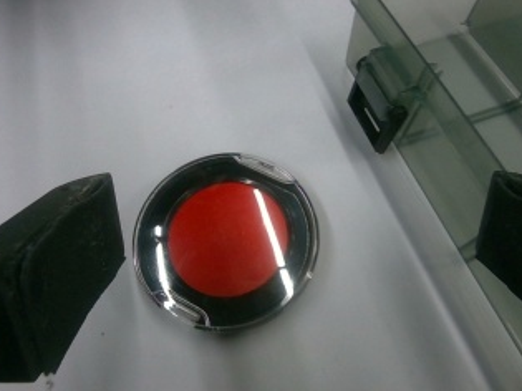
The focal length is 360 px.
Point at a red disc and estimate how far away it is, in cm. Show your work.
Pixel: (227, 226)
Edges: (168, 239), (287, 239)
Size in pixels = 287 - 168 = 119 px
Actual size: about 3.9 cm
Depth = focal length * actual size / size in pixels = 360 * 3.9 / 119 = 11.8 cm
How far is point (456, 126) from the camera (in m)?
0.101
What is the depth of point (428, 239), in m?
0.126
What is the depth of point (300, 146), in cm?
14.3
